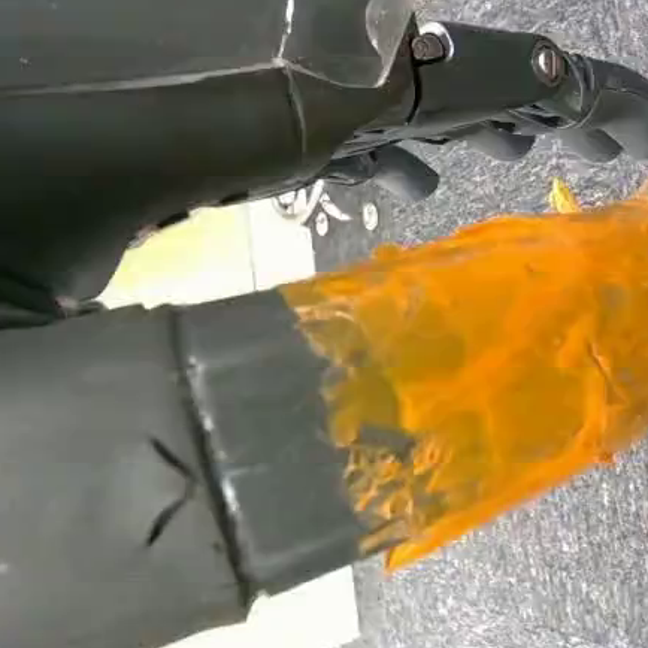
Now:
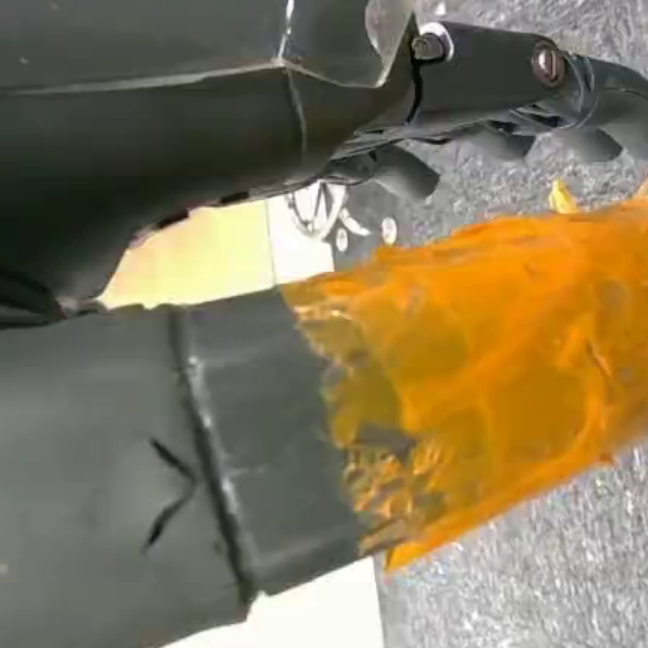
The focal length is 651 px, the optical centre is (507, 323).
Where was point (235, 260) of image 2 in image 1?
[212, 242]
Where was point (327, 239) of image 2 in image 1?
[307, 224]
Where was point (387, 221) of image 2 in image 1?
[368, 207]
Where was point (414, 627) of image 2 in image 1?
[389, 611]
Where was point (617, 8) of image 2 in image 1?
[605, 2]
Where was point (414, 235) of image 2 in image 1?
[396, 222]
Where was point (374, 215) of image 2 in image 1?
[355, 201]
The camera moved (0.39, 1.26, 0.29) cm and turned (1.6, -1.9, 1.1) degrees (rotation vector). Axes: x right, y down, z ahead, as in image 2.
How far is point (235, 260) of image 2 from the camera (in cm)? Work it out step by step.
Same point in image 1: (212, 242)
Lens distortion: small
With the camera's turn undone = (212, 242) rotated by (-1.6, 1.9, -1.1) degrees = (237, 267)
Shift in y = 267 - 260 = 7 px, too small to triangulate
Estimated depth ~ 128.3 cm
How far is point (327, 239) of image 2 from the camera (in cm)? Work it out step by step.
Same point in image 1: (307, 224)
Lens distortion: small
With the camera's turn undone = (307, 224) rotated by (-1.6, 1.9, -1.1) degrees = (329, 247)
Shift in y = 247 - 239 = 8 px, too small to triangulate
Estimated depth ~ 128.1 cm
